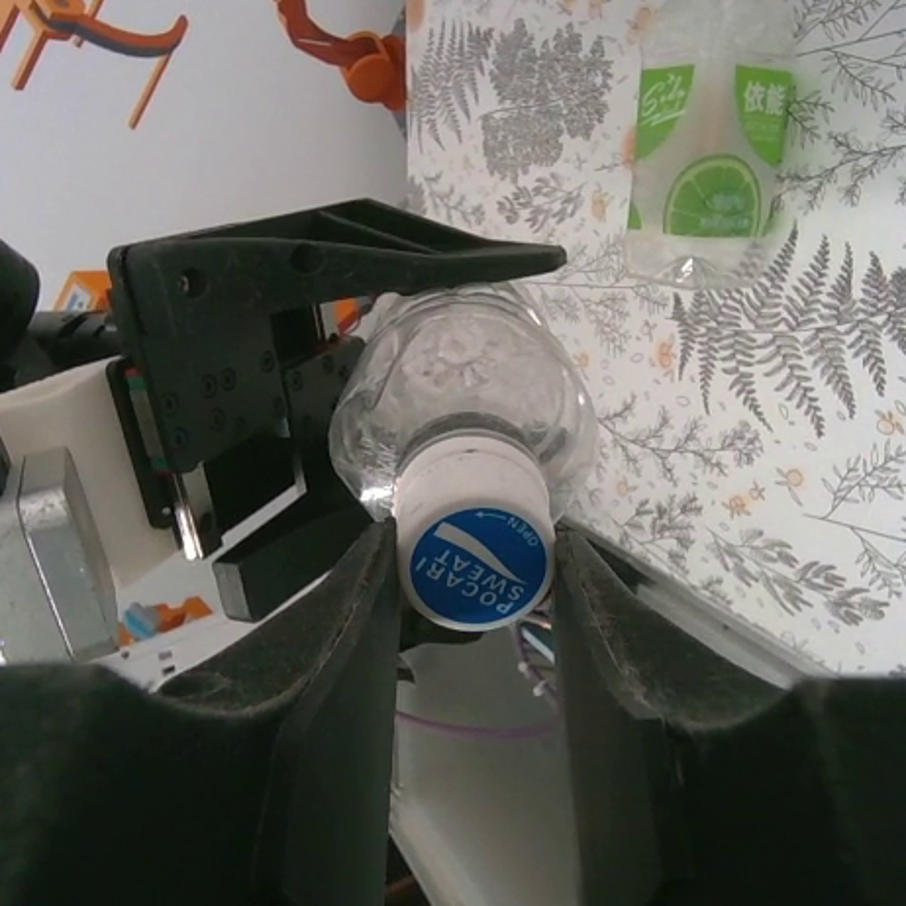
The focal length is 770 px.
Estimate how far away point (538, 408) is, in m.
0.17
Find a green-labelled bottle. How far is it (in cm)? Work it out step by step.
Position in the image: (708, 142)
Opposite edges: (637, 125), (791, 135)
Span in the image = sqrt((791 - 637)**2 + (135 - 125)**2) = 154 px
Physical span ~ 7.0 cm
Depth = focal length * physical span / span in the image = 770 * 7.0 / 154 = 35.0 cm
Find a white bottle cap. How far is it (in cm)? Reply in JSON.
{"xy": [475, 544], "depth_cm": 13.5}
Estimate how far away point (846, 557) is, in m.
0.36
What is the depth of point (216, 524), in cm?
22.8
